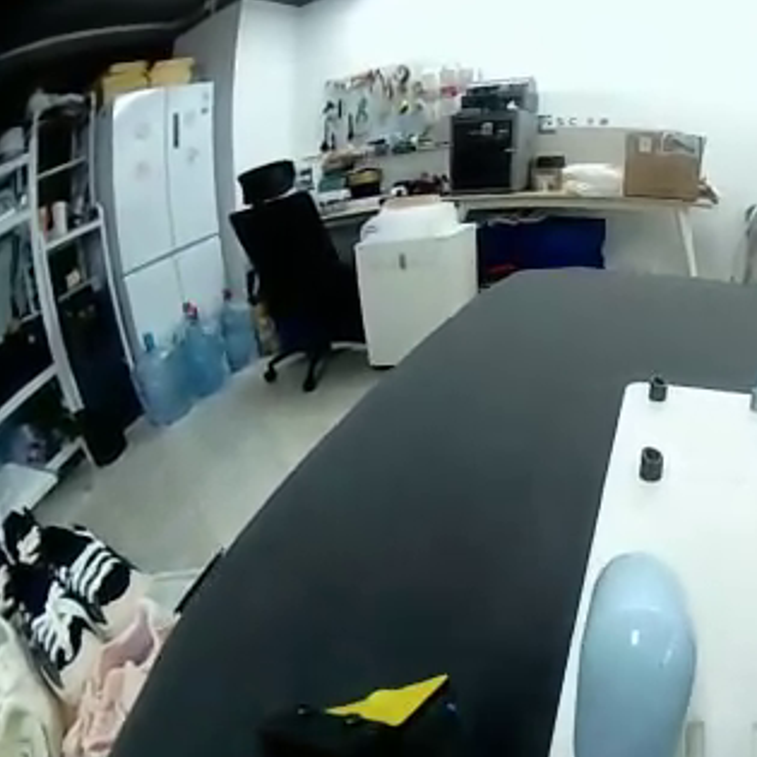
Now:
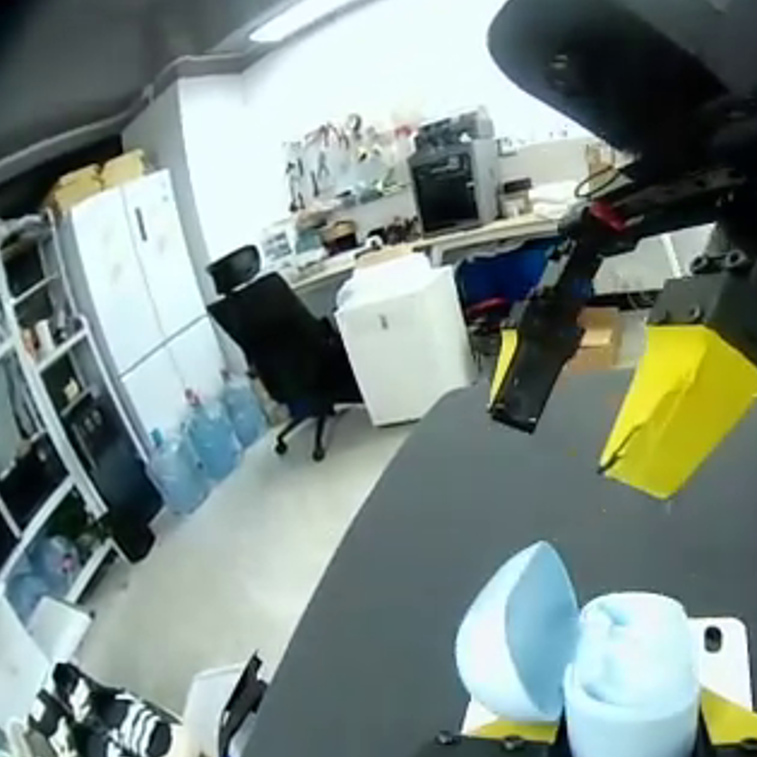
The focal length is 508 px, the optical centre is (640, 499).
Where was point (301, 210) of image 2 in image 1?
[332, 150]
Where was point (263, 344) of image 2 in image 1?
[278, 263]
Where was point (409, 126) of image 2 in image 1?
[456, 87]
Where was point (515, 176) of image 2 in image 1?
[550, 153]
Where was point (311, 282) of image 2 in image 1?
[330, 218]
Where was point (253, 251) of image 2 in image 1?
[289, 166]
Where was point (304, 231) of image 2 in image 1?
[329, 172]
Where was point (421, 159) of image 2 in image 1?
[465, 118]
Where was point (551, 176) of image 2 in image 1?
[585, 158]
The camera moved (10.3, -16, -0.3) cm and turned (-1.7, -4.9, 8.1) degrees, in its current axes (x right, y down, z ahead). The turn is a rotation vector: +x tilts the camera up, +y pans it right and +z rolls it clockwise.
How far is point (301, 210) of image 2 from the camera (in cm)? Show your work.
Match in image 1: (332, 150)
Lens distortion: too large to triangulate
Depth by eye ≈ 240.6 cm
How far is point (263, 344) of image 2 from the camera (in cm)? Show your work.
Match in image 1: (278, 263)
Lens distortion: too large to triangulate
Depth by eye ≈ 166.8 cm
